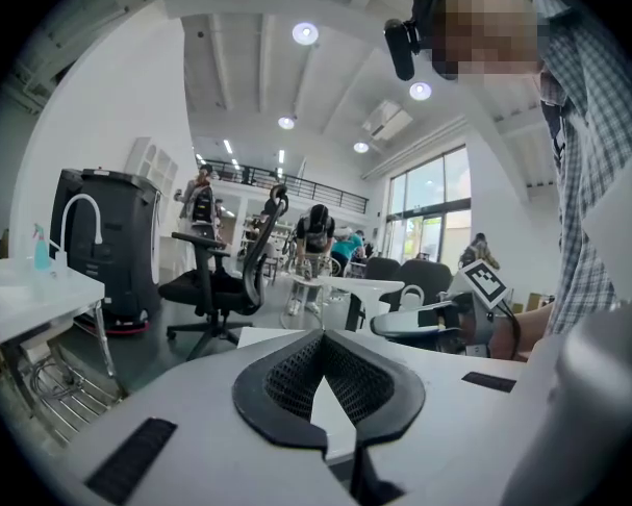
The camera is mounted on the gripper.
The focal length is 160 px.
Along the camera's viewing axis, the point at x=210, y=277 is 2.6 feet out.
The point at x=384, y=269 sits deeper in the scene than the point at x=433, y=280, by 1.8 feet.
Comparing the point at x=424, y=279 and the point at x=371, y=171, the smaller distance from the camera belongs to the point at x=424, y=279.
Along the camera's viewing axis, the point at x=412, y=242 is 15.3 feet out.
Measured from the camera, the point at x=393, y=242 is 17.6 feet away.
A straight line from the point at x=384, y=269 to the point at x=210, y=277 would be 4.4 feet long.
The actual distance between the point at x=393, y=242 and the point at x=412, y=242 is close to 2.6 feet.
